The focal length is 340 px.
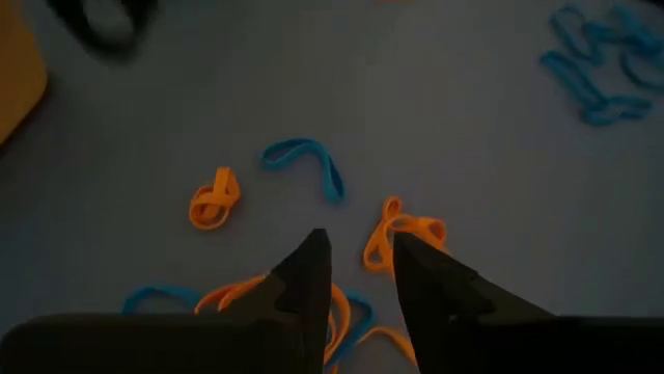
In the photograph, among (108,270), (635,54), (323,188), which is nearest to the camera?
(108,270)

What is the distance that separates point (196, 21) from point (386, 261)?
8.59 inches

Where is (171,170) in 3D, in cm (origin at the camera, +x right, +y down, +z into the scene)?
(-9.5, -1.1, 19.4)

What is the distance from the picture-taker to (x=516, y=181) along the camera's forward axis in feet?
0.798

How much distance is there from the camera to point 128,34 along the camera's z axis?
0.753 feet

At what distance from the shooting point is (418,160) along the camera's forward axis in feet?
0.766

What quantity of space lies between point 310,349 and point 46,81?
227mm

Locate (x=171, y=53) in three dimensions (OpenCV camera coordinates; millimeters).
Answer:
(-112, -94, 230)

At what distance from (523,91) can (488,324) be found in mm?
289

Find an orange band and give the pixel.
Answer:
(409,220)

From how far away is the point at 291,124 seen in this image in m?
0.225

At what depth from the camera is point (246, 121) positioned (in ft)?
0.719

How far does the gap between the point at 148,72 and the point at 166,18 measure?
52 mm

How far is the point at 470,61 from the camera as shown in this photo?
289 millimetres

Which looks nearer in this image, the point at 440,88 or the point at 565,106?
the point at 440,88

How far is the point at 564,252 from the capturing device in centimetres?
22.6

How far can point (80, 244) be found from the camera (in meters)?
0.169

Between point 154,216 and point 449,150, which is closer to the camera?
point 154,216
